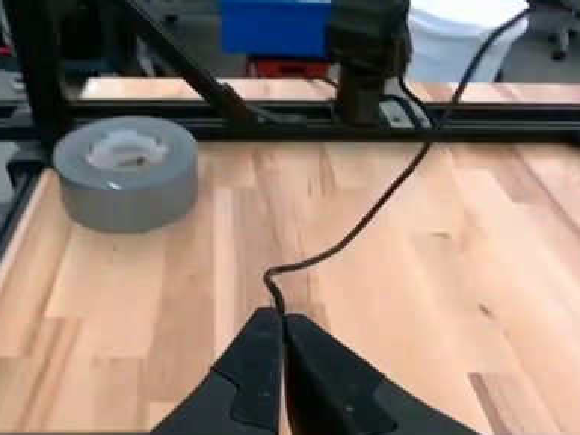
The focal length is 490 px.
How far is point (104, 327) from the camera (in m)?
0.366
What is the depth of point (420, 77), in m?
1.627
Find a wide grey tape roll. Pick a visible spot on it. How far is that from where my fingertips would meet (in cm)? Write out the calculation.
Where the fingertips would meet: pixel (283, 331), depth ≈ 10.9 cm
Wide grey tape roll: pixel (115, 204), depth ≈ 42.7 cm
Forward = object depth − fingertip depth = 42.7 − 10.9 = 31.8 cm
Right of the fingertips ≈ -11.6 cm
Down from the fingertips ≈ -5.6 cm
Total distance = √(forward² + right² + down²) = √(31.8² + (-11.6)² + (-5.6)²) = 34.3 cm
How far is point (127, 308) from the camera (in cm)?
38.0
